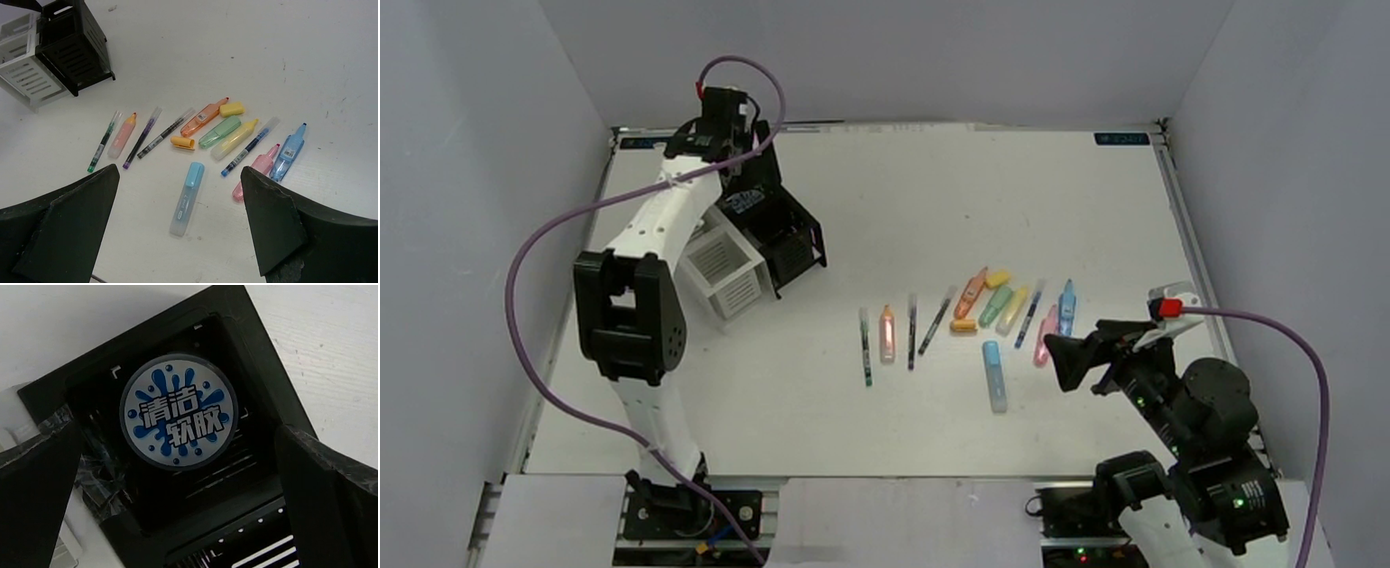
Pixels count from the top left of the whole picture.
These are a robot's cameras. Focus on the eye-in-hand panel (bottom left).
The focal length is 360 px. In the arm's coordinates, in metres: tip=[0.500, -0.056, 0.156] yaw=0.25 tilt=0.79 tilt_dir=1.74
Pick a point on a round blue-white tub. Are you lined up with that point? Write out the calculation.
Round blue-white tub: at (178, 409)
Spot straight below the gripper: (175, 415)
Error right in the picture ~ 0.002 m
Error up in the picture ~ 0.003 m
Picture right, in the arm's axes = (cos(yaw), sin(yaw)) = (cos(0.25), sin(0.25)) = (0.969, 0.247)
Picture up, in the arm's axes = (-sin(yaw), cos(yaw)) = (-0.247, 0.969)
Move = error right * picture right + error up * picture up = 0.002 * (0.969, 0.247) + 0.003 * (-0.247, 0.969) = (0.001, 0.003) m
Goal = tip + move = (0.500, -0.056) + (0.001, 0.003) = (0.501, -0.053) m
Length of the move = sqrt(0.001**2 + 0.003**2) = 0.003 m
Lined up (within 0.02 m)? 0.003 < 0.02, so yes
